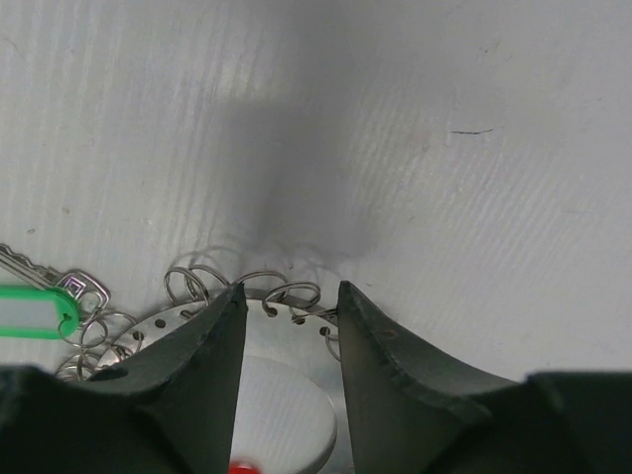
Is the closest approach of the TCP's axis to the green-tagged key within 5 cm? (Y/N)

N

